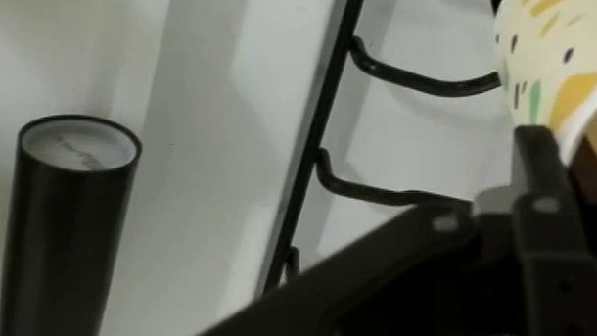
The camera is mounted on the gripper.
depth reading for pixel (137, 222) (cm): 36.1
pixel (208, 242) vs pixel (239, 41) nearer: pixel (239, 41)
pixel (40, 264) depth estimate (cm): 28.4
